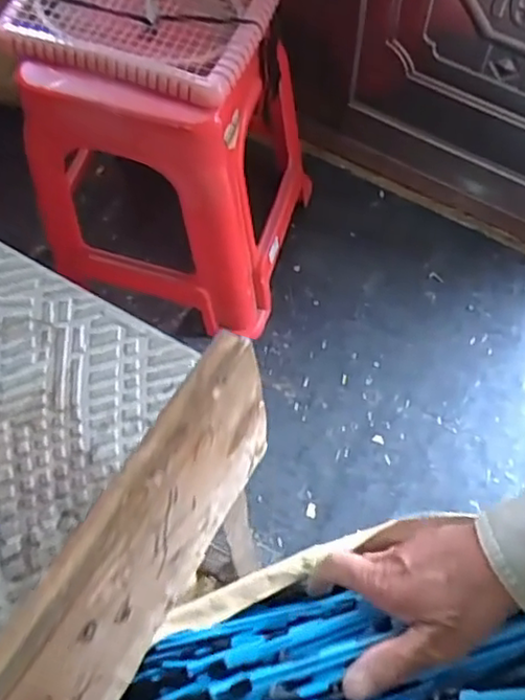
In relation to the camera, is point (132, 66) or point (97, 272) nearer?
point (132, 66)

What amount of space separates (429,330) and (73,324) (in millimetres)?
889

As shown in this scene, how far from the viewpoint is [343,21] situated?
1274 mm

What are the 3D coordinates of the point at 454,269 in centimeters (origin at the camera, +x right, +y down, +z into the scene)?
(34.2, -14.3, 124.7)

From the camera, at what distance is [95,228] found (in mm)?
1282

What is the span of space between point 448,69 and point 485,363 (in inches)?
19.11

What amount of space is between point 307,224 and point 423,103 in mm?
292

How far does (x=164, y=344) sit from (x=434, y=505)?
815mm

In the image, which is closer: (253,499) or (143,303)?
(253,499)

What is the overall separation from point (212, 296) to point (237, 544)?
1.552 ft

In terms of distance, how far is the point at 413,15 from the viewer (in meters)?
1.058

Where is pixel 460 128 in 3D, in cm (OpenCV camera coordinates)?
(33.9, -38.0, 119.1)

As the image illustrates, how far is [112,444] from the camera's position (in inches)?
15.39

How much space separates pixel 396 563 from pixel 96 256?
32.74 inches

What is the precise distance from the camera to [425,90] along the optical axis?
1.161 m

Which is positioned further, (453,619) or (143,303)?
(143,303)

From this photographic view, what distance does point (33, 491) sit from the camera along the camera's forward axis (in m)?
0.382

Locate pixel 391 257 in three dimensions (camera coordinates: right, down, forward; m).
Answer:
(0.234, -0.167, 1.275)

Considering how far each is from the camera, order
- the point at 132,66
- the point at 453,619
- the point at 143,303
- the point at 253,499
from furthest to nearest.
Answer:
1. the point at 143,303
2. the point at 253,499
3. the point at 132,66
4. the point at 453,619

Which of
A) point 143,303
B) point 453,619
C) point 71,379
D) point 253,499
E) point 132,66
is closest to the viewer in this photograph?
point 453,619

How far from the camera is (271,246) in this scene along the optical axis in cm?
116.9

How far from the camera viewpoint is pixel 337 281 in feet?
4.131

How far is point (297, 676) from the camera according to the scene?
1.286 ft
